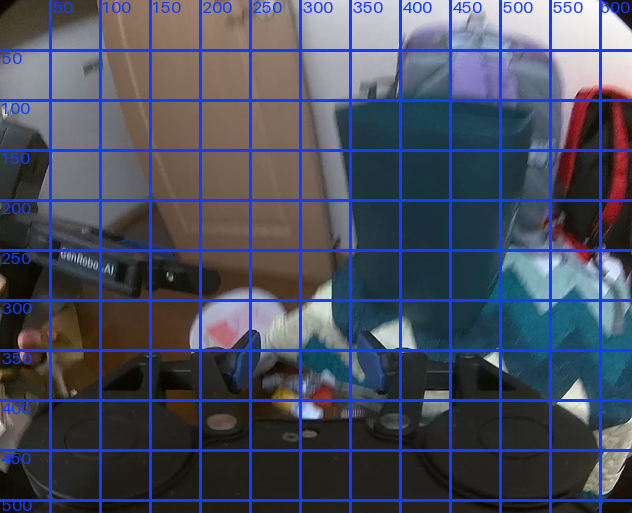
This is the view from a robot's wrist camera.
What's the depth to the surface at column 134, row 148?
0.966 metres

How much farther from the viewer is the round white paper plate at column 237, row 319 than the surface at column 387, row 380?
0.679 metres

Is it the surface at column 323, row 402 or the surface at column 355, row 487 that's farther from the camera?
the surface at column 323, row 402

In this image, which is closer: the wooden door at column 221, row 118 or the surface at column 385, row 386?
the surface at column 385, row 386

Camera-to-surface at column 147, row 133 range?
0.899 metres

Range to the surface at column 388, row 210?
0.301 metres

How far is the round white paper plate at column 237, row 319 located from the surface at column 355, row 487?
0.763 metres

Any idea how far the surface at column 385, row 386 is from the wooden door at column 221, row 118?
0.899 metres

